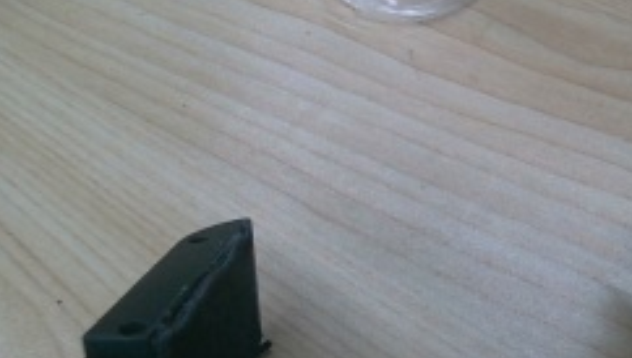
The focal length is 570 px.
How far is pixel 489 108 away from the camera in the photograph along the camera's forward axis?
126mm

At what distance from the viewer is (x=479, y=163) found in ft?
0.390

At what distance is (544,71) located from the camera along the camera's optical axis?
5.12 inches

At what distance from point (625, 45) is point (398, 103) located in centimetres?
5.9

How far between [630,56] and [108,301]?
0.127m

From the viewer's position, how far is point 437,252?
10.9 centimetres

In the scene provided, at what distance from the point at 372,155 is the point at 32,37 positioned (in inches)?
3.70

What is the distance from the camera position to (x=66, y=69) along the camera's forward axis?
150mm

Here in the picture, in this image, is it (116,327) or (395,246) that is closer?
(116,327)

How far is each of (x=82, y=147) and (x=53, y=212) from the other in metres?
0.017

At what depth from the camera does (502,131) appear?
122 millimetres

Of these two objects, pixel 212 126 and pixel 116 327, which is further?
pixel 212 126

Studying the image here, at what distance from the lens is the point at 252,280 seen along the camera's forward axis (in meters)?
0.085

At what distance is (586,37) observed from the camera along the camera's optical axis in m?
0.134

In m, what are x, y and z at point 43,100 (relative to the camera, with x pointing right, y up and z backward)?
(-0.062, 0.018, -0.145)

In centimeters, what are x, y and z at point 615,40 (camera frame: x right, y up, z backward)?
(7.4, 3.5, -13.2)

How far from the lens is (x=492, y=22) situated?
0.141 metres

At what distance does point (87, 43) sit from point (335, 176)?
0.076 meters

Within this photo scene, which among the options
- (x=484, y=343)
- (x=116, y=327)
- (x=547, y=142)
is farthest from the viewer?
(x=547, y=142)

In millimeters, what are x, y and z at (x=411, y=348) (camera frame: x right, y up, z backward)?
(17, -31, -99)

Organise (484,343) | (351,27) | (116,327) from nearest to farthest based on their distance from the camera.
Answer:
1. (116,327)
2. (484,343)
3. (351,27)

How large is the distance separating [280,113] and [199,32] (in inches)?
1.38

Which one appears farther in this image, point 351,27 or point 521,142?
point 351,27
